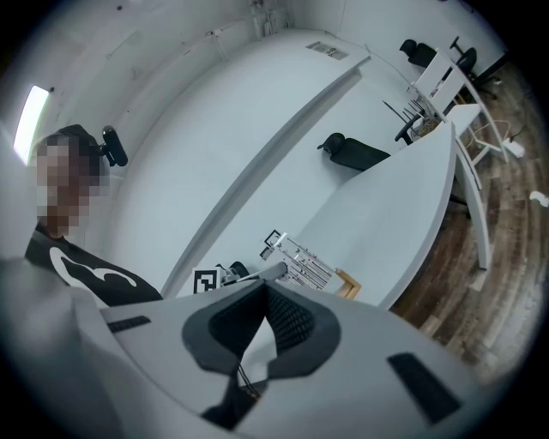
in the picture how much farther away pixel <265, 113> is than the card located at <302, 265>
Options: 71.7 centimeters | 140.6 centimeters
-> 71.7 centimeters
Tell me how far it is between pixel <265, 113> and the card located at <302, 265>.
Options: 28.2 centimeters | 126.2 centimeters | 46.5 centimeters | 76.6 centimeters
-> 126.2 centimeters
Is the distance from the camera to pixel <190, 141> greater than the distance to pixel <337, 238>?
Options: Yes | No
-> Yes
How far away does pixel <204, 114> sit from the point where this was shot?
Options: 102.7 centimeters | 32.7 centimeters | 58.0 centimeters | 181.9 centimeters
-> 102.7 centimeters
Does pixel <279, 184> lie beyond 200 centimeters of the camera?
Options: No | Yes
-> No
